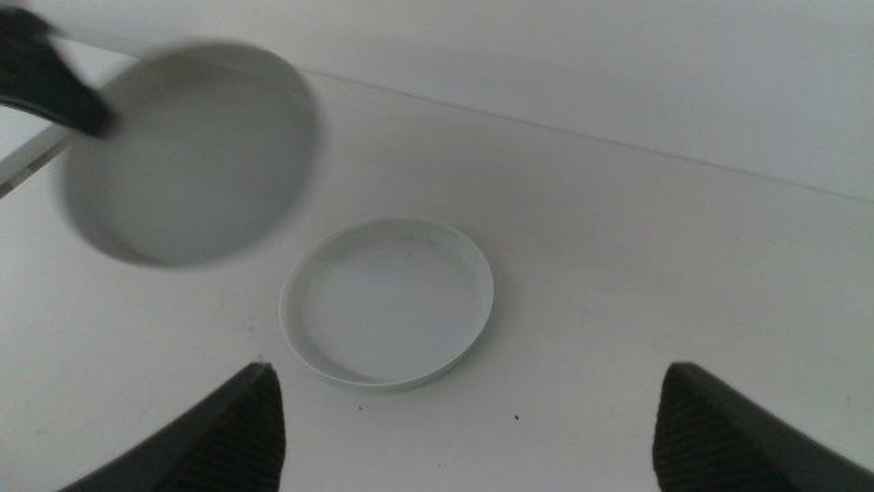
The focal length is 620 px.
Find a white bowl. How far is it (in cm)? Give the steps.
Pixel: (389, 301)
Endpoints: (284, 330), (492, 278)
Size in pixels = √((492 - 284)² + (330 - 278)²) = 214 px
Physical size ≈ 18.5 cm
Distance = focal length · physical size / size in pixels = 620 · 18.5 / 214 = 53.6 cm
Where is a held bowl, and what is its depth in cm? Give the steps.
Pixel: (185, 152)
Endpoints: (136, 263), (253, 47)
Size in pixels = √((253 - 136)² + (263 - 47)²) = 246 px
Physical size ≈ 17.3 cm
Distance = focal length · physical size / size in pixels = 620 · 17.3 / 246 = 43.6 cm
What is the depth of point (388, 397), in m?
0.50
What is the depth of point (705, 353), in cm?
50.6
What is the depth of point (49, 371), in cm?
53.2
